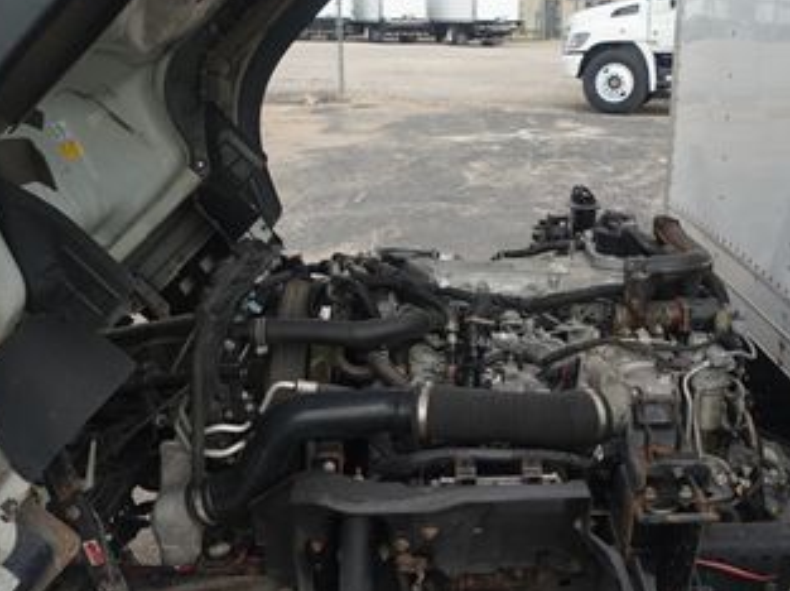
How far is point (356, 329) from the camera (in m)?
1.780
